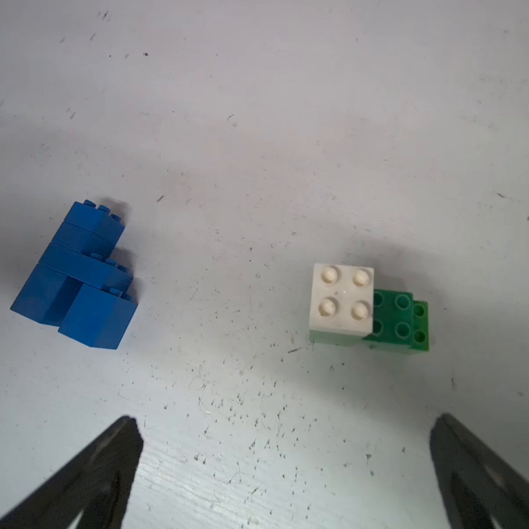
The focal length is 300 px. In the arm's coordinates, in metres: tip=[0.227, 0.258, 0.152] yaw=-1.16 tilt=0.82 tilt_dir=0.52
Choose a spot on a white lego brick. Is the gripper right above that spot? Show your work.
White lego brick: pixel (342, 285)
Going straight down, the gripper lands at: (308, 401)
Error right in the picture ≈ 0.023 m
Error up in the picture ≈ 0.058 m
Picture right, in the arm's axes = (cos(yaw), sin(yaw)) = (cos(-1.16), sin(-1.16)) = (0.399, -0.917)
Picture up, in the arm's axes = (-sin(yaw), cos(yaw)) = (0.917, 0.399)
Move = error right · picture right + error up · picture up = 0.023 · (0.399, -0.917) + 0.058 · (0.917, 0.399) = (0.062, 0.002) m
New position = tip + move = (0.227, 0.258) + (0.062, 0.002) = (0.289, 0.260) m
Length of the move = √(0.062² + 0.002²) = 0.062 m
Lined up (within 0.02 m)? 0.062 ≥ 0.02, so no
